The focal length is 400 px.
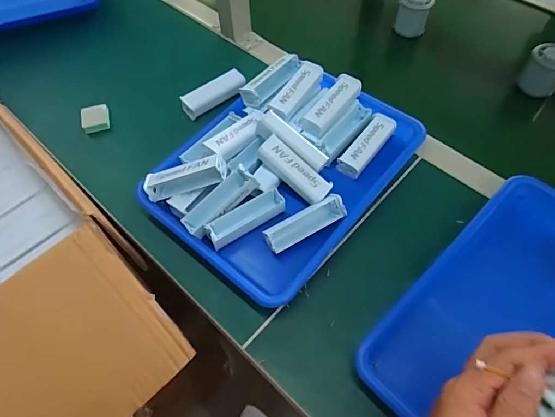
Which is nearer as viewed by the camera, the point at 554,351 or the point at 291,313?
the point at 554,351

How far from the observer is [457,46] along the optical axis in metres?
0.930

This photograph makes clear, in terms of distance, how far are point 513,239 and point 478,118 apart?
562mm

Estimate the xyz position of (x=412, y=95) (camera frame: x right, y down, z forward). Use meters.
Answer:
(0.346, -0.289, 1.018)

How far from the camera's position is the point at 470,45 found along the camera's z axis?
91.8 cm

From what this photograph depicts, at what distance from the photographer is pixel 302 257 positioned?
47.2 centimetres

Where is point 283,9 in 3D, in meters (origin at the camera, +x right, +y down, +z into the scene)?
(0.014, -0.453, 0.905)

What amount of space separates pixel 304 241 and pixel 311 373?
5.79 inches

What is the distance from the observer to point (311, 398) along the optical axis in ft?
1.392

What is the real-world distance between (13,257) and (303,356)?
13.12 inches

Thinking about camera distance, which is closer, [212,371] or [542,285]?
[542,285]

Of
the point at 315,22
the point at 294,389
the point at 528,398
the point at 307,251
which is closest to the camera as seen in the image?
the point at 528,398

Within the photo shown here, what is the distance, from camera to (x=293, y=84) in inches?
22.15

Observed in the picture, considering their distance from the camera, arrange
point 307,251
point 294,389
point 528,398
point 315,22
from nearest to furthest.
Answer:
point 528,398 → point 294,389 → point 307,251 → point 315,22

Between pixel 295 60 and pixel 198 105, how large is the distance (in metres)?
0.160

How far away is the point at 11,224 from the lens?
0.448m

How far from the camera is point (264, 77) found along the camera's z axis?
0.579 m

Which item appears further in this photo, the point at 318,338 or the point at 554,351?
the point at 318,338

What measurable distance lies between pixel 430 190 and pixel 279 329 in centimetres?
26.7

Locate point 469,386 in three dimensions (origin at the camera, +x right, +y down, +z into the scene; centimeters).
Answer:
(13.0, 12.0, 26.9)

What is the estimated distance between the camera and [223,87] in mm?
611

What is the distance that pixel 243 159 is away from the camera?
1.711ft

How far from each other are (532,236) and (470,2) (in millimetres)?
628
